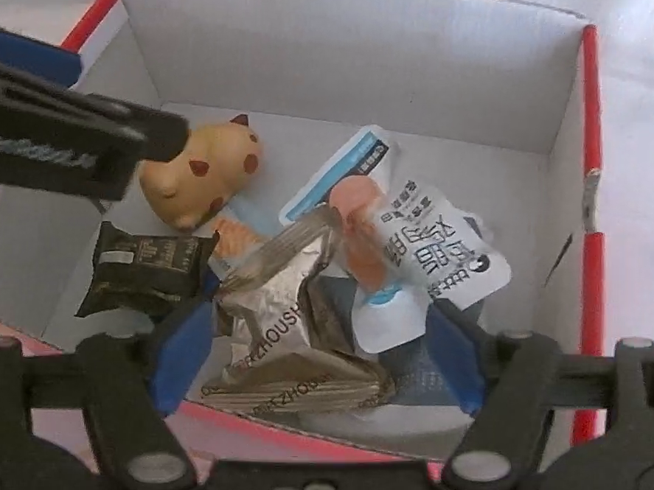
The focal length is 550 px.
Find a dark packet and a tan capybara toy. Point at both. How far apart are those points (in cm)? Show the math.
Dark packet: at (147, 275), depth ≈ 25.5 cm
Tan capybara toy: at (187, 188), depth ≈ 29.2 cm
Offset in the image plane ≈ 4.4 cm
Depth offset = 29.2 − 25.5 = 3.7 cm
Straight-line distance = √(offset in the image plane² + depth offset²) = √(4.4² + 3.7²) = 5.7 cm
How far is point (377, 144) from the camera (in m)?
0.28
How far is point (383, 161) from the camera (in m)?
0.28
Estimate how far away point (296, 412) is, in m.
0.23
